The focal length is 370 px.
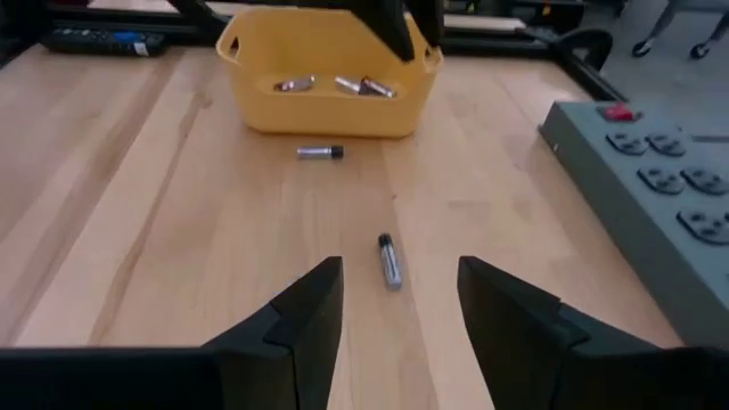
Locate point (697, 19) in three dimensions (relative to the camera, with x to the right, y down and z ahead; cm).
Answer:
(306.0, -174.1, 339.5)

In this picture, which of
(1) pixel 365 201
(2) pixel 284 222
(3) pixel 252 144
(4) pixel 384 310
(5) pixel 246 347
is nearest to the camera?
(5) pixel 246 347

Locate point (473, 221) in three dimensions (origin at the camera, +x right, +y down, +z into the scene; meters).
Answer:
(0.087, 0.011, 0.303)

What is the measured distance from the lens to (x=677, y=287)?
244mm

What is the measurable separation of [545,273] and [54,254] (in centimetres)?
34.3

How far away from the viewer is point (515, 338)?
2.89 inches

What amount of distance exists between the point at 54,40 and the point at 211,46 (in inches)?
6.87

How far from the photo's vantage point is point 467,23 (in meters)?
0.605

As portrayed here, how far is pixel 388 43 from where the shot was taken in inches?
11.02

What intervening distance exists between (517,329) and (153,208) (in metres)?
0.287

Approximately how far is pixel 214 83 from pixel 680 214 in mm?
458

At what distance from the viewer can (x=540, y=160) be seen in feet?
1.223

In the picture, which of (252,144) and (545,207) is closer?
(545,207)

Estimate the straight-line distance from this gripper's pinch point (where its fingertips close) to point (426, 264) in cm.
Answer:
16.3

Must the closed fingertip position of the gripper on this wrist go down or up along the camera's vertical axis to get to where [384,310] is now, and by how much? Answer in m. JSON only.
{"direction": "down", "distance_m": 0.048}

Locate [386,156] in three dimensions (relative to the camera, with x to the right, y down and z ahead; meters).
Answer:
(0.019, -0.049, 0.354)

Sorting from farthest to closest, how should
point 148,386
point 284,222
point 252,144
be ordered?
point 252,144, point 284,222, point 148,386

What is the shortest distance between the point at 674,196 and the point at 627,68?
3.087 meters

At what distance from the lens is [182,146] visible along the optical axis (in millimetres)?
338

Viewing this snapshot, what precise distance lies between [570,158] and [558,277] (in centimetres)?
14.3

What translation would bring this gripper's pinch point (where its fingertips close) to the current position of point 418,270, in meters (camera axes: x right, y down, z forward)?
(0.026, 0.026, 0.154)

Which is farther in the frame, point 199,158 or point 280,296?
point 199,158

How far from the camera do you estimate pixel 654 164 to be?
31.2 cm

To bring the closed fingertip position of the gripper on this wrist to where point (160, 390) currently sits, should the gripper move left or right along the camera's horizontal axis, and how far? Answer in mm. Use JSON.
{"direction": "left", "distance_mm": 31}

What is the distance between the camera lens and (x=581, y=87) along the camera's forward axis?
0.502 m

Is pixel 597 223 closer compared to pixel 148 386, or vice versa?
pixel 148 386

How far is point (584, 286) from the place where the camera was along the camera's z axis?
10.46 inches
